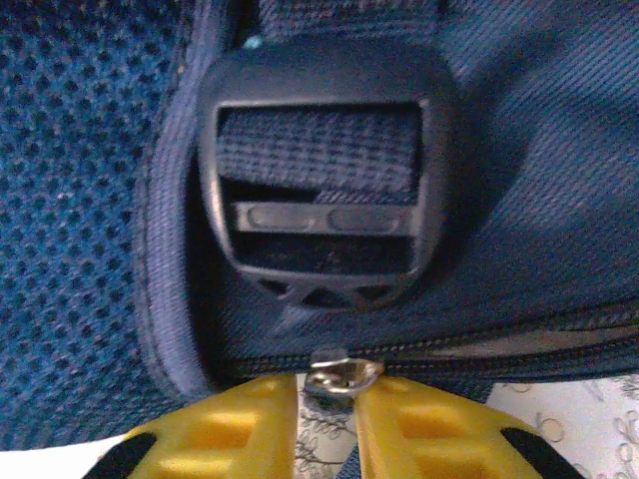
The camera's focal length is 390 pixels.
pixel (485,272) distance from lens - 7.1 centimeters.
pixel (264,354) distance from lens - 8.2 centimeters.
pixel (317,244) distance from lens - 6.4 centimeters.
